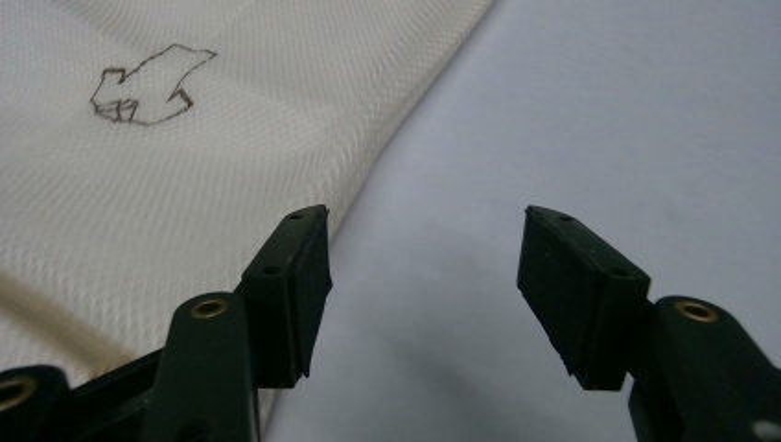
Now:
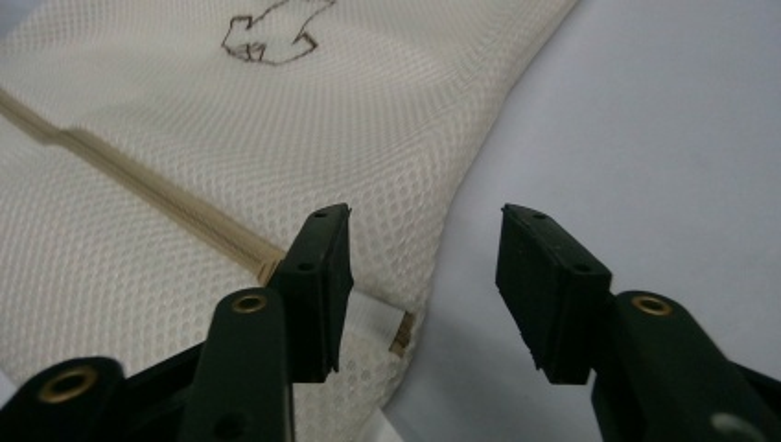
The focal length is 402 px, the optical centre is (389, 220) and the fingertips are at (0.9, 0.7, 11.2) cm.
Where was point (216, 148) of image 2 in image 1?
[81, 228]
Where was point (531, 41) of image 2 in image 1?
[408, 94]
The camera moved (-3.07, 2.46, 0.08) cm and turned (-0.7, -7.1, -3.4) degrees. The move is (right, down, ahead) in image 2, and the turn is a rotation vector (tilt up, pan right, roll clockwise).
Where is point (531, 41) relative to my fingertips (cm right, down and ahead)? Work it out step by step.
Match in image 1: (408, 94)
Lens distortion: small
Without the rotation = (408, 94) rotated by (0.7, 7.1, 3.4) degrees = (466, 90)
Shift in x = 466 - 531 = -65 px
Pixels from centre = 466 - 389 = 77 px
Depth = (focal length * move right - pixels from centre * move ahead) / shift = (402 * (-3.07) - 77 * 0.08) / (-65) = (-1234.14 - 6.16) / (-65) = -1240.3 / (-65) = 19.1 cm
Right of the camera = (x - centre x) * depth / focal length = (531 - 389) * 19.1 / 402 = 6.7 cm
Down from the camera = (y - centre y) * depth / focal length = (41 - 220) * 19.1 / 402 = -8.5 cm
Offset = (right, down, depth) - fingertips = (6.7, -8.5, 19.1) - (0.9, 0.7, 11.2) = (5.8, -9.2, 7.9) cm
Between the fingers? no
